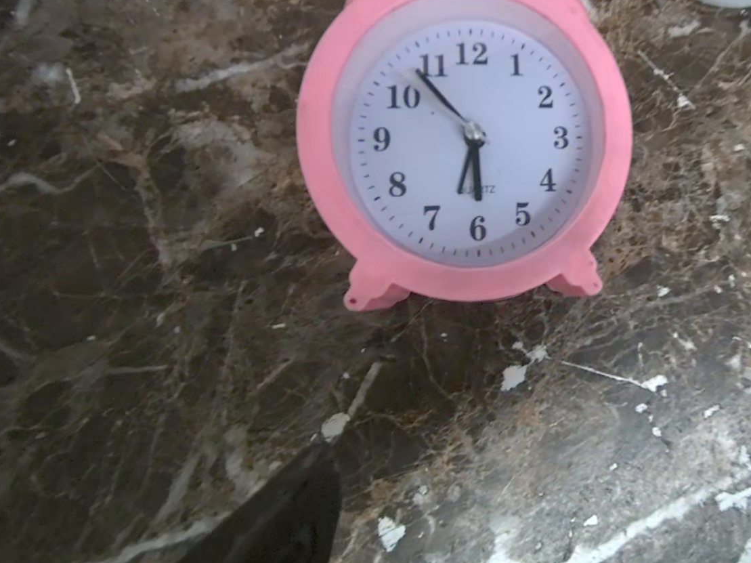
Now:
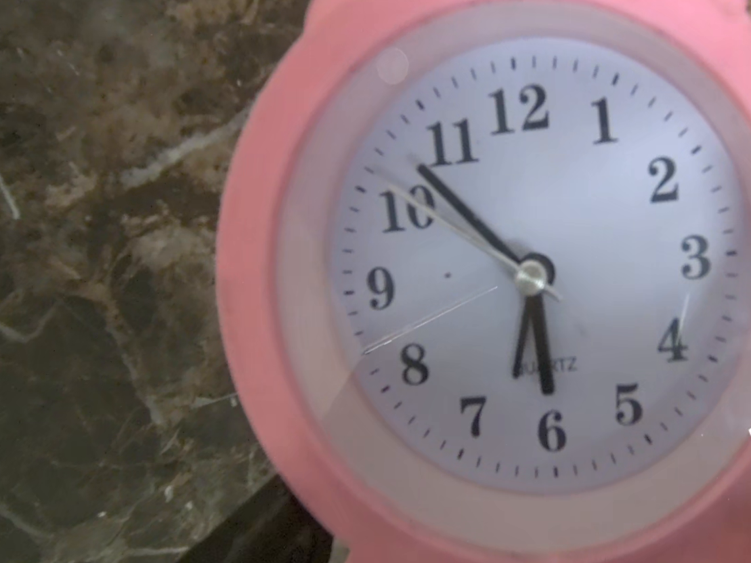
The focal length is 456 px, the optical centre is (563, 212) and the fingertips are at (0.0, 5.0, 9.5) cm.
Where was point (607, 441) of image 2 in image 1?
[510, 235]
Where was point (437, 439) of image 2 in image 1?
[406, 230]
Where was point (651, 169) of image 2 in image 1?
[539, 91]
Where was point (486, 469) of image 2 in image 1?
[436, 250]
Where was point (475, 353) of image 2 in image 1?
[435, 178]
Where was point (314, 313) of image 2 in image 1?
[342, 147]
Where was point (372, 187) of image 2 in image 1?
[383, 83]
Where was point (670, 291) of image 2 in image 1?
[547, 154]
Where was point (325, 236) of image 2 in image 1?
[351, 106]
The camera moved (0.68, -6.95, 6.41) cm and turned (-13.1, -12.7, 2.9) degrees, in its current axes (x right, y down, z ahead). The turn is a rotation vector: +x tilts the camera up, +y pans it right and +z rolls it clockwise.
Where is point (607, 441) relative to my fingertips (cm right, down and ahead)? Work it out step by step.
Same point in image 1: (510, 235)
Lens distortion: small
With the camera's turn undone = (510, 235) rotated by (13.1, 12.7, -2.9) degrees = (610, 130)
Parallax in y = 130 - 441 = -311 px
Pixels from centre = 130 - 212 = -82 px
Depth = (focal length × move down - pixels from centre × move ahead) / parallax = (456 × (-6.95) - (-82) × 6.41) / (-311) = (-3169.2 - (-525.62)) / (-311) = -2643.58 / (-311) = 8.5 cm
Right of the camera ≈ 0.8 cm
Down from the camera ≈ 4.0 cm
From the fingertips = (right, down, depth) - fingertips = (0.8, 4.0, 8.5) - (0.0, 5.0, 9.5) = (0.8, -1.0, -1.0) cm
If I closed now, would that point be between the fingertips? maybe
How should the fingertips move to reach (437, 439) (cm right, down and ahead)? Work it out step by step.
Same point in image 1: (406, 230)
Lens distortion: small
With the camera's turn undone = (406, 230) rotated by (13.1, 12.7, -2.9) degrees = (510, 131)
Parallax in y = 131 - 439 = -308 px
Pixels from centre = 131 - 212 = -81 px
Depth = (focal length × move down - pixels from centre × move ahead) / parallax = (456 × (-6.95) - (-81) × 6.41) / (-308) = (-3169.2 - (-519.21)) / (-308) = -2649.99 / (-308) = 8.6 cm
Right of the camera ≈ -2.4 cm
Down from the camera ≈ 4.0 cm
From the fingertips = (right, down, depth) - fingertips = (-2.4, 4.0, 8.6) - (0.0, 5.0, 9.5) = (-2.4, -1.0, -0.9) cm
If I closed now, would that point be between the fingertips? maybe
